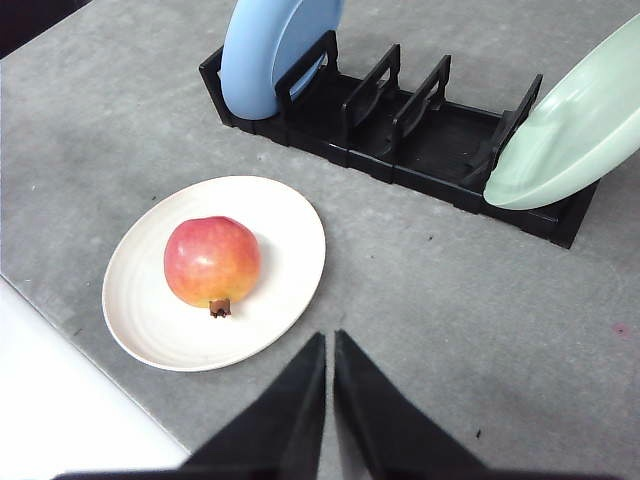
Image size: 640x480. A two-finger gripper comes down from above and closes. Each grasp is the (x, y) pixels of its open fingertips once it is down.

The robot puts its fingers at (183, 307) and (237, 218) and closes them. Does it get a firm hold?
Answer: Yes

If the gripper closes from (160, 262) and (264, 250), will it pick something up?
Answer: Yes

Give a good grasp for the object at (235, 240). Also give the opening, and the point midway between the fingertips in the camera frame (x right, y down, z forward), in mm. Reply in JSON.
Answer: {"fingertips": [[160, 280], [262, 244]], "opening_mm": 87, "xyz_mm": [-95, 19, 370]}

